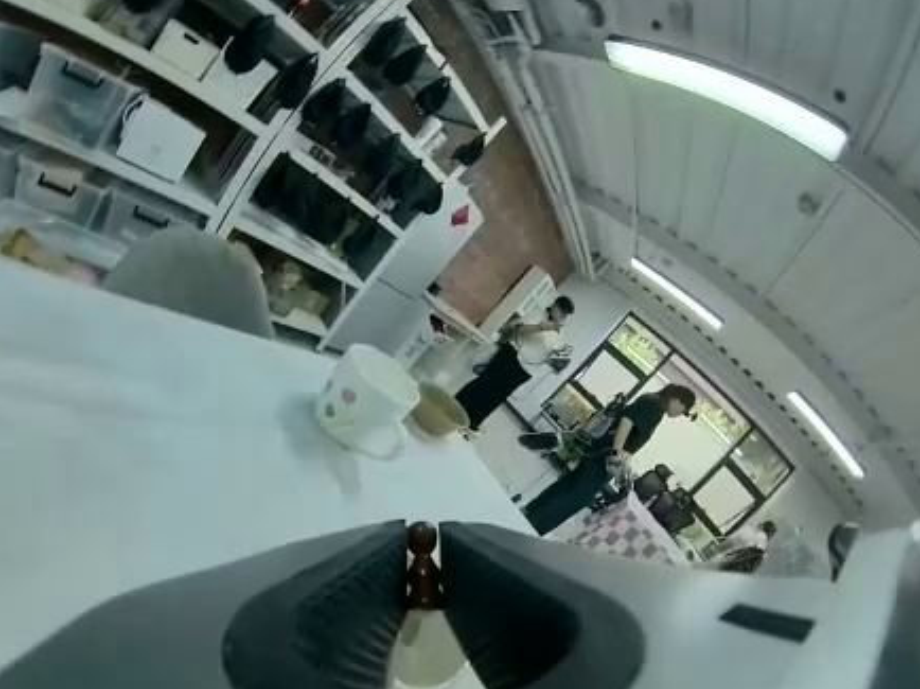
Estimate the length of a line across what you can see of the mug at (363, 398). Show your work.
Physical size: about 10.4 cm
Edges: (326, 377), (403, 422)
Apparent size = sqrt((403 - 326)^2 + (422 - 377)^2) = 89 px
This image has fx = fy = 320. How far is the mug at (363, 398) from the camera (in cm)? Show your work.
Depth = focal length * physical size / apparent size = 320 * 10.4 / 89 = 37.4 cm
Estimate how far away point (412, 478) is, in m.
0.435
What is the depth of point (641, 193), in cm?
281.4
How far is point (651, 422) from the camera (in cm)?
202.5
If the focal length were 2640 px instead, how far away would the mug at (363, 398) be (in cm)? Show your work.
Depth = focal length * physical size / apparent size = 2640 * 10.4 / 89 = 308.5 cm
